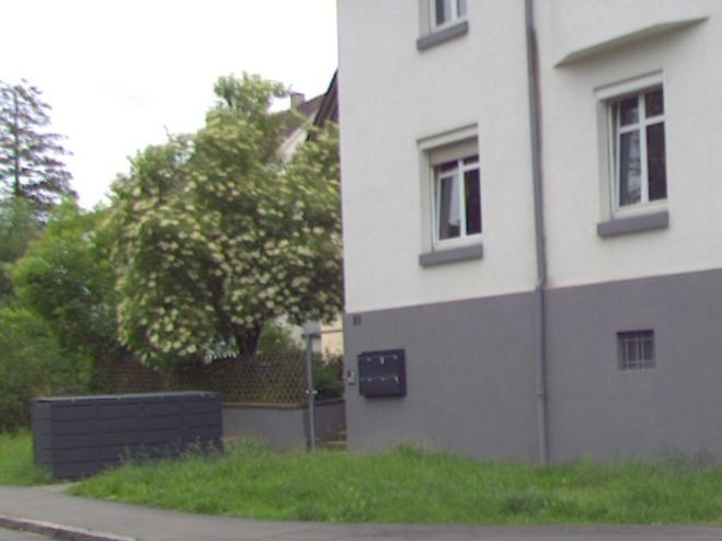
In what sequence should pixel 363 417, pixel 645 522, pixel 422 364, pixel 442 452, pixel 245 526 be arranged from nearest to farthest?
pixel 645 522, pixel 245 526, pixel 442 452, pixel 422 364, pixel 363 417

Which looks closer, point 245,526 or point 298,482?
point 245,526

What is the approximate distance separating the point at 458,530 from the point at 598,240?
6063 mm

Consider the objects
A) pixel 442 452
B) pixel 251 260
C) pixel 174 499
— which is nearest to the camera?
pixel 174 499

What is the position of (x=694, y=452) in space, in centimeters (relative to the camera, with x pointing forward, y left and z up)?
(1287, -406, -216)

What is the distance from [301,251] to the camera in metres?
21.4

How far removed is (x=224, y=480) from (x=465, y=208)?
578cm

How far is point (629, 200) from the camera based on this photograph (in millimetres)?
14301

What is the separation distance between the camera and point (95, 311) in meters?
27.4

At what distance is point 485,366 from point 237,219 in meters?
7.49

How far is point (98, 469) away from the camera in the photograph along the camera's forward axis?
59.4 ft

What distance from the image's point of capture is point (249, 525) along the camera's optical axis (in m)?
11.2

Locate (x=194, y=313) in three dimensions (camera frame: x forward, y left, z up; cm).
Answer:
(2145, 301, -82)

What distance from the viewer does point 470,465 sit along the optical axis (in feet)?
47.5

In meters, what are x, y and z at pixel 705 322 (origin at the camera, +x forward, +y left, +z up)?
(12.82, -4.16, -0.58)

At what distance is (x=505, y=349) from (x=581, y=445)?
1.99 meters

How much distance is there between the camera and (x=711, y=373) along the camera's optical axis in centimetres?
1273

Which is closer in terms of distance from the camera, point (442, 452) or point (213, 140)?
point (442, 452)

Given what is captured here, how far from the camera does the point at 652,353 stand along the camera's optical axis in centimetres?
1361

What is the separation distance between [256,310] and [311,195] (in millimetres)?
2425

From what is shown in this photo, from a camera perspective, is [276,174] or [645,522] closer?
[645,522]

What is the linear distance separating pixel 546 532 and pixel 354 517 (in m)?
2.78

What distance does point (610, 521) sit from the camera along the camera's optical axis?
9401 millimetres
